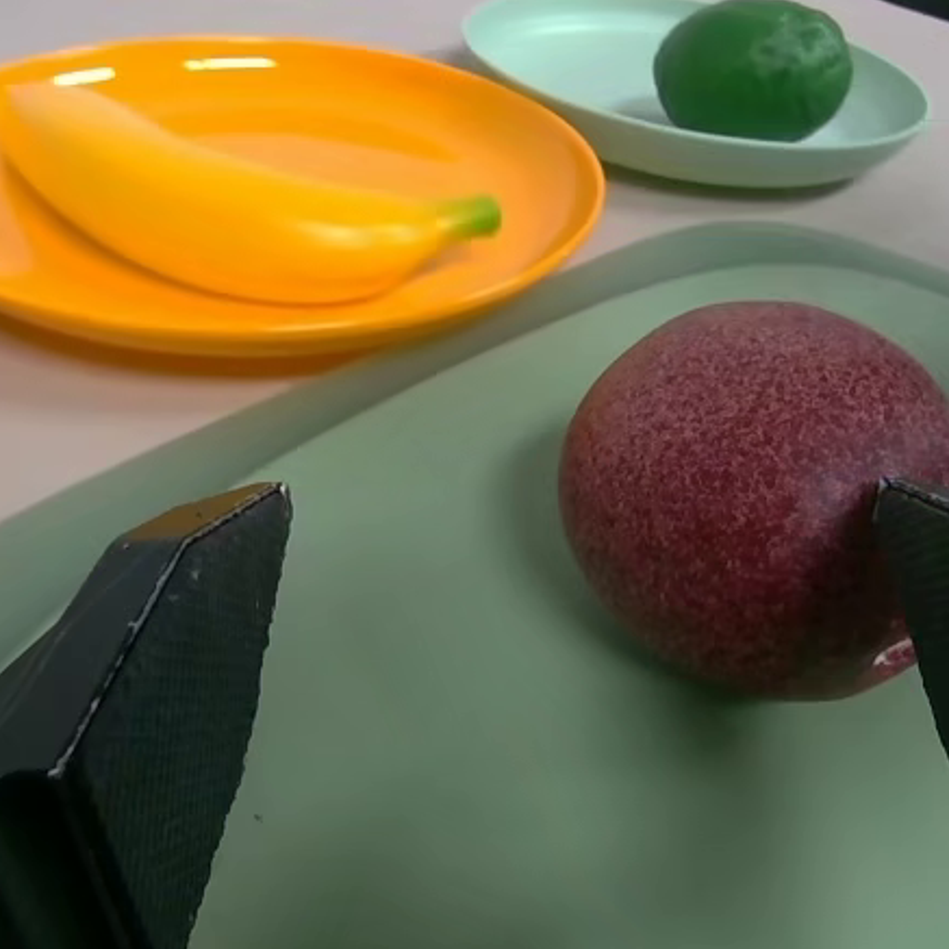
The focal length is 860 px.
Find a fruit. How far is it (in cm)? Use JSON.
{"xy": [767, 489], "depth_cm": 11.3}
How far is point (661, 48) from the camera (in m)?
0.33
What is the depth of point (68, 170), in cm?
22.5
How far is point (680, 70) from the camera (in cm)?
32.4
